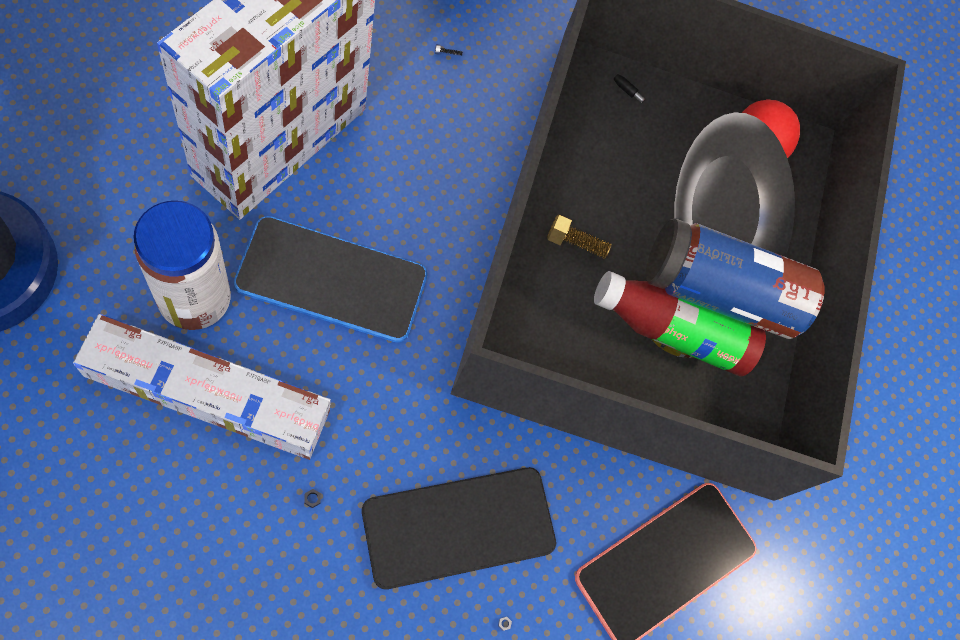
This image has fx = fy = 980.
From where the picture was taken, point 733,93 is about ninety-nine centimetres away.
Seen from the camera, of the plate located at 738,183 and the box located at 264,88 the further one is the plate.
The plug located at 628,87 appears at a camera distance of ninety-seven centimetres.
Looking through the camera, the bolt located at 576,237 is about eighty-nine centimetres away.
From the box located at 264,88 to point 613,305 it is thirty-two centimetres.
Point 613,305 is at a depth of eighty centimetres.
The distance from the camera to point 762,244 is ninety centimetres.
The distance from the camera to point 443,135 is ninety-three centimetres.
